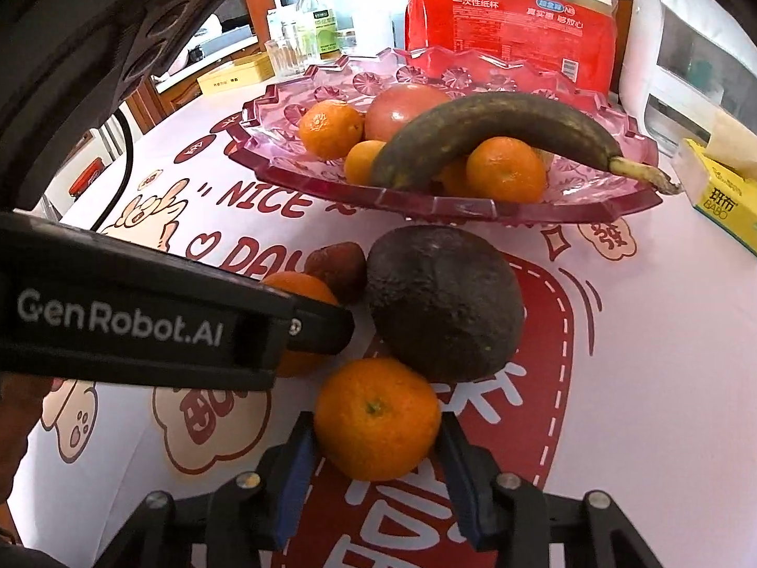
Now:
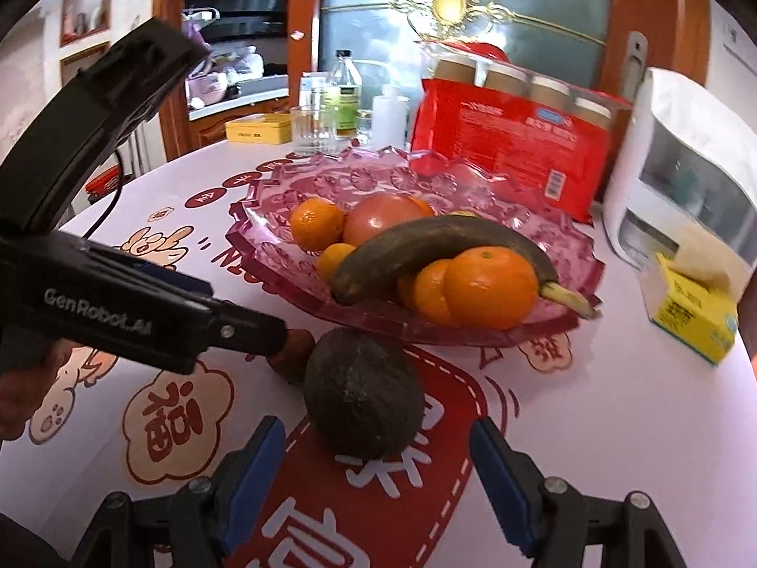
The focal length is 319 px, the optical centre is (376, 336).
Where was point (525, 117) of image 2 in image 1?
[524, 7]
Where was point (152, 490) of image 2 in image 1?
[198, 481]
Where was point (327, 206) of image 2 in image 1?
[339, 107]
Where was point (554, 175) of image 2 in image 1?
[566, 63]
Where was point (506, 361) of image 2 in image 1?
[575, 250]
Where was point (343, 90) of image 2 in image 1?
[316, 14]
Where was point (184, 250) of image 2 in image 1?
[184, 203]
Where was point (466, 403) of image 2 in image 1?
[547, 299]
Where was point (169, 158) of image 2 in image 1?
[144, 131]
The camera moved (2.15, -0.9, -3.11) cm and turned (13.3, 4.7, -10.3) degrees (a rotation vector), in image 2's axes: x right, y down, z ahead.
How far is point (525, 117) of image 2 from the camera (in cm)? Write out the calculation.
In image 1: (524, 7)
Lens distortion: too large to triangulate
Depth ~ 31.2 cm
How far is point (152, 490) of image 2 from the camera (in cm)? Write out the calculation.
In image 1: (198, 481)
Lens distortion: too large to triangulate
Depth ~ 13.2 cm
